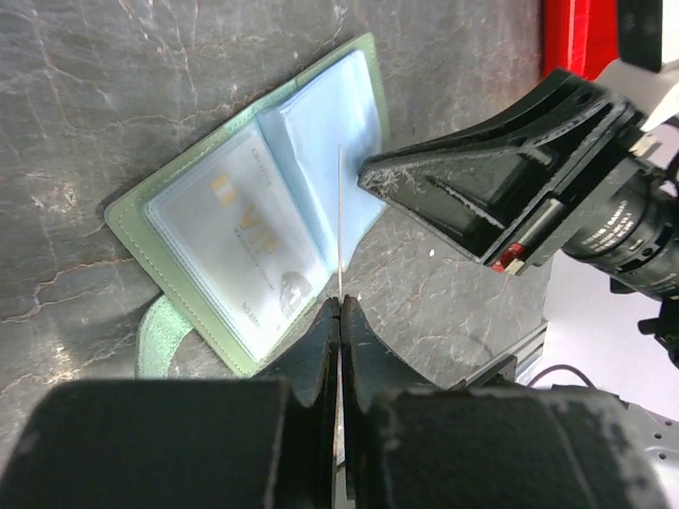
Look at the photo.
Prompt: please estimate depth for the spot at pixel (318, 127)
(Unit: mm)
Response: 200mm or so.

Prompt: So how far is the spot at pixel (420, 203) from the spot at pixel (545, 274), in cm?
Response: Looks like 55.9cm.

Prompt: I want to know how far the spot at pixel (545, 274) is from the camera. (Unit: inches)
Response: Looks like 27.3in.

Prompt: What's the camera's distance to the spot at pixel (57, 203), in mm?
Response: 131mm, roughly.

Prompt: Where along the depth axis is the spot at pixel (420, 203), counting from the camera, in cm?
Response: Close to 22.3cm.

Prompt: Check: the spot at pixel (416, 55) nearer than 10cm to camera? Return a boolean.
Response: false

